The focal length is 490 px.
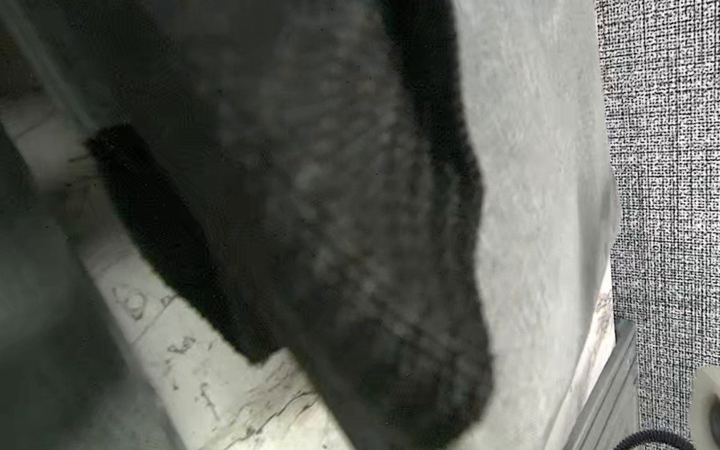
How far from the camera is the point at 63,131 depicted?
0.12 metres

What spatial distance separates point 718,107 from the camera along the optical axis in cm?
41.8

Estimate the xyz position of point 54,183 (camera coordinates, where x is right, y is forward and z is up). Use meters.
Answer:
(-0.065, 0.126, 0.009)

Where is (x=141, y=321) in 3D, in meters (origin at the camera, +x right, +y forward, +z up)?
(-0.053, 0.142, -0.023)

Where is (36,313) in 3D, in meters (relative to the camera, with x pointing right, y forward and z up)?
(-0.055, 0.102, -0.015)

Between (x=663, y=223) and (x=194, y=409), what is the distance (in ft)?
1.68

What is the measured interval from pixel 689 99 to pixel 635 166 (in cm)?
8.6

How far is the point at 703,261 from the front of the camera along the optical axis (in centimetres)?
46.8

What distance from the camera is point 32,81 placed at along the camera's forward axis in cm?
12.1

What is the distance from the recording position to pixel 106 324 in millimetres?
114

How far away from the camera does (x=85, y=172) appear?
0.13m

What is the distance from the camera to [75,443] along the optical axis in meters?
0.11

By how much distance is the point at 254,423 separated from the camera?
170 mm

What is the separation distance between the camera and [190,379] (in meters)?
0.15
